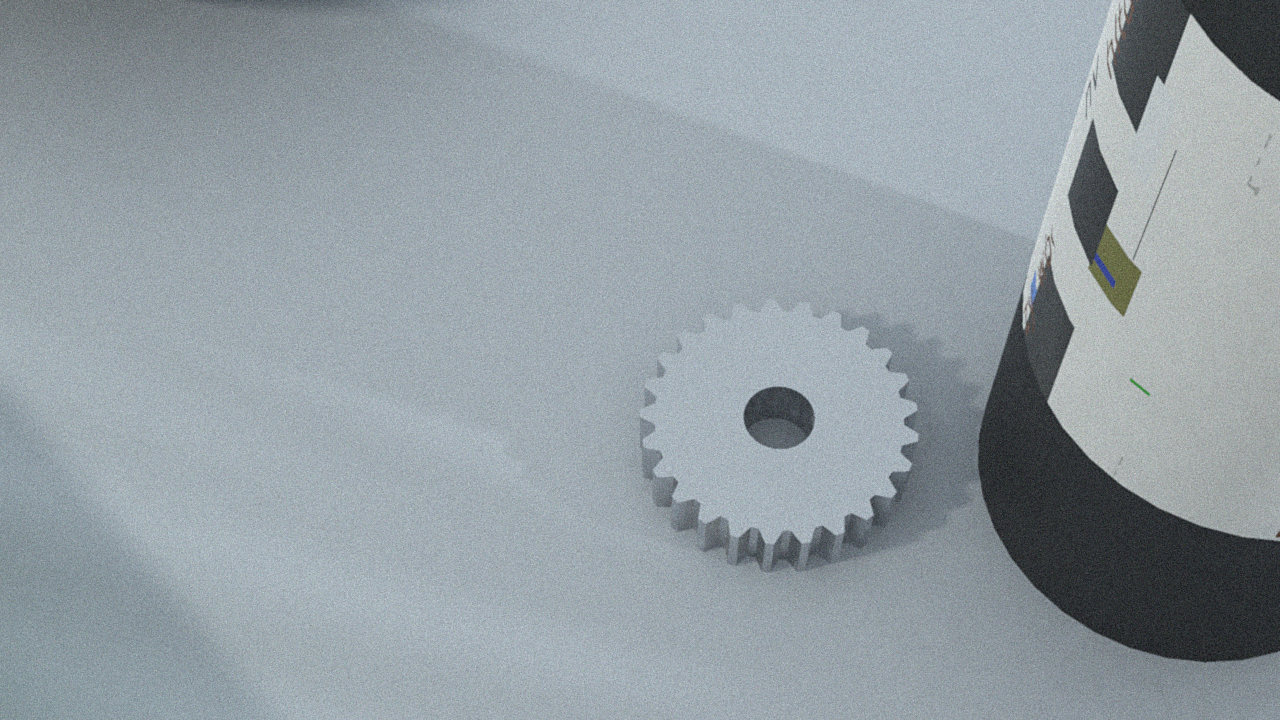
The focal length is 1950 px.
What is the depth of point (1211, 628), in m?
0.263
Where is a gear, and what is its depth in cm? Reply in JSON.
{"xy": [761, 480], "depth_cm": 27.7}
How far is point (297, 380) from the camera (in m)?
0.296
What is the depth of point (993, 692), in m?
0.271
